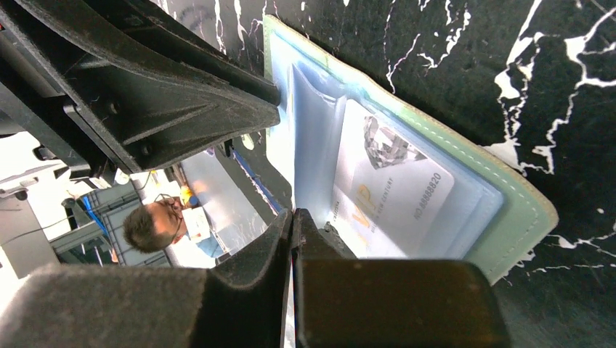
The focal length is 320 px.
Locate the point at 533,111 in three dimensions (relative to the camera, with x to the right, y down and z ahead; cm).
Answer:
(6.0, -1.7, 8.2)

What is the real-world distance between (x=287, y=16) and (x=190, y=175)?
603mm

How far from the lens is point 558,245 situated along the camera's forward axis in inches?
3.61

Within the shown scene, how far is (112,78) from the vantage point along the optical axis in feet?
0.440

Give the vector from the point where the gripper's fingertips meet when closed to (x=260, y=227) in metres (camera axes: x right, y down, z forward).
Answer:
(-0.049, 0.042, 0.224)

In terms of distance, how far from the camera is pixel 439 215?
0.367ft

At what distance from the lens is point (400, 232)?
0.439 feet

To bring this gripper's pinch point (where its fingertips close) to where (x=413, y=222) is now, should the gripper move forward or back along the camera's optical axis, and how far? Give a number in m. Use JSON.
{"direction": "back", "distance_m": 0.025}

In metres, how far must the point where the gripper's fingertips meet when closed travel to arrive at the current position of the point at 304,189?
0.022

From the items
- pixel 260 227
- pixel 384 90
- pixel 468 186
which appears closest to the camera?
pixel 468 186

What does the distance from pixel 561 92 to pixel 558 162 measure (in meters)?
0.019

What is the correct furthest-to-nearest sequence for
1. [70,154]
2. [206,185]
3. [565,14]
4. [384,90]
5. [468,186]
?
[206,185] > [70,154] > [384,90] > [468,186] > [565,14]

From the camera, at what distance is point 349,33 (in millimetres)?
125

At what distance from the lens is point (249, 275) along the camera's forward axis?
0.071 m

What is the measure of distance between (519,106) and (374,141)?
0.175ft

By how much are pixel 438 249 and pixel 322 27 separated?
0.104 meters

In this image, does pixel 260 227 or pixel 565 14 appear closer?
pixel 565 14

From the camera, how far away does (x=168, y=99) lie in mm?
147

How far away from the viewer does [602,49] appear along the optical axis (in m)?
0.067

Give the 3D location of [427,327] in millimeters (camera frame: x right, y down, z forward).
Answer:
(11, 14, 30)

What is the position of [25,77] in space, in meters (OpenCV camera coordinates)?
(-0.108, -0.038, 0.119)

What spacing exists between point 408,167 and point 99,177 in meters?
0.142

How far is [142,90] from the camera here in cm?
14.1

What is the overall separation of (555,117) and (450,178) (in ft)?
0.108

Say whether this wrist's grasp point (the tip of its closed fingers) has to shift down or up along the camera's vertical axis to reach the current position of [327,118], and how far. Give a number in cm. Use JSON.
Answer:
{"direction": "up", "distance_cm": 4.5}

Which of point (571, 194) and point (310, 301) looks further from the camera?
point (571, 194)

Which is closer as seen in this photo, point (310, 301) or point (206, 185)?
point (310, 301)
